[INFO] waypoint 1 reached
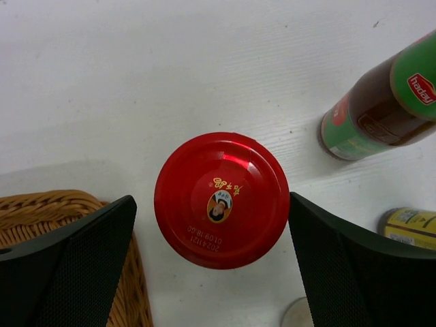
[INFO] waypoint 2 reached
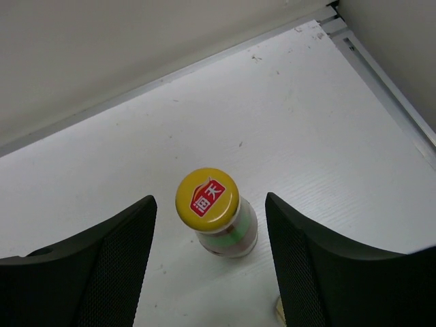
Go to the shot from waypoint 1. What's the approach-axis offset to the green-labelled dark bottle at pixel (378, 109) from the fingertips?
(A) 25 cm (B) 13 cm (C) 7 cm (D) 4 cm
D
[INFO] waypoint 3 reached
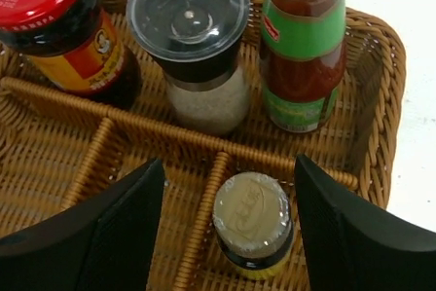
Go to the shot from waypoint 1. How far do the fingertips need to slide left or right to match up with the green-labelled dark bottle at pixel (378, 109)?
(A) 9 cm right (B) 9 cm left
A
